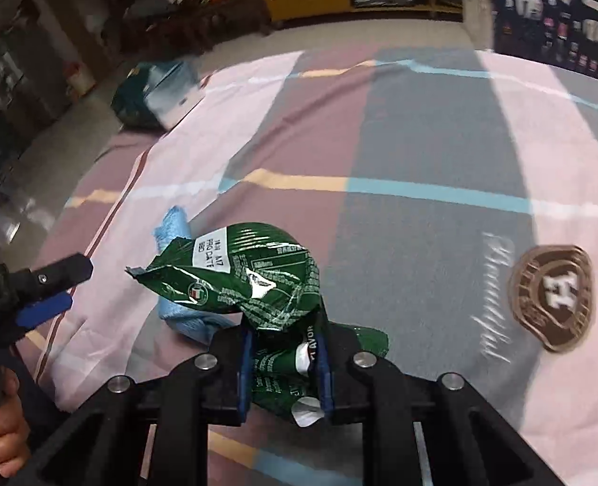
In this picture, how far from the camera is the surface at (250, 448) (millimetres)? Return JSON. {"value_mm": 142}
Tell me the distance from the camera to the surface at (275, 33). Give it in millimetres. Return JSON. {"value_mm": 1794}
From this vantage point, how far off is the surface at (201, 151) (millimetres)? Return JSON. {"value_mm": 307}
whether the surface at (125, 101) is farther from the viewer than the surface at (442, 16)
Return JSON. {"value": false}
which one closer to camera, the surface at (437, 281) or the surface at (312, 30)? Return JSON. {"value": "surface at (437, 281)"}
Measure the surface at (250, 448) to the surface at (442, 16), straight line. Give it in millimetres. Return JSON. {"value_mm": 2380}
The surface at (312, 30) is how far from the surface at (437, 281) (millimetres)? Return JSON. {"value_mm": 2127}
